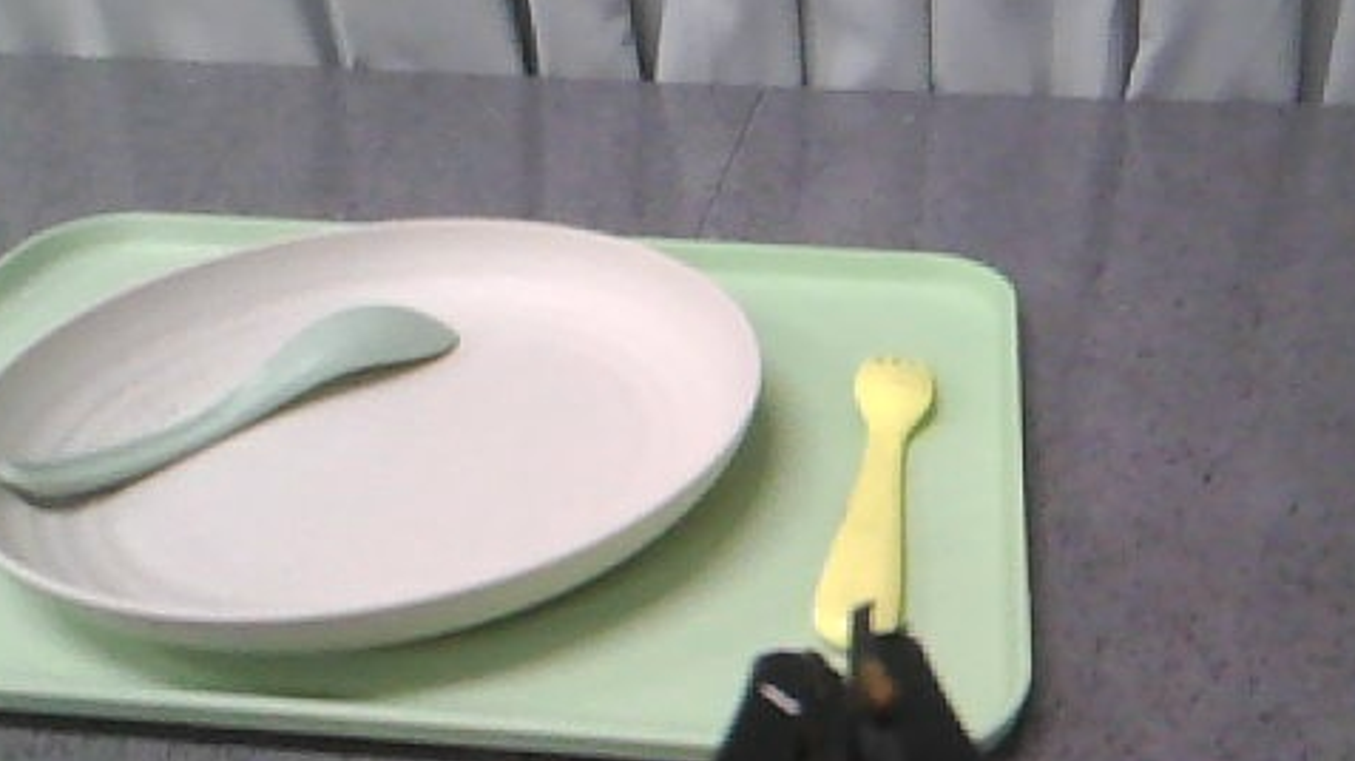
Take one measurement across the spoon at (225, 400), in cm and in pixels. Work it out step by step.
Actual size ≈ 13.3 cm
Endpoints: (13, 488), (430, 316)
Size in the image = √((430 - 13)² + (488 - 316)²) = 451 px
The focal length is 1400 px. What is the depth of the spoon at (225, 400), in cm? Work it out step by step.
Depth = focal length · actual size / size in the image = 1400 · 13.3 / 451 = 41.3 cm
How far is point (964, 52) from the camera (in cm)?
73.6
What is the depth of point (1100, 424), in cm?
45.2
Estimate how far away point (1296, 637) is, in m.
0.363
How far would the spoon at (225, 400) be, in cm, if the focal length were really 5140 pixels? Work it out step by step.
Depth = focal length · actual size / size in the image = 5140 · 13.3 / 451 = 151.6 cm
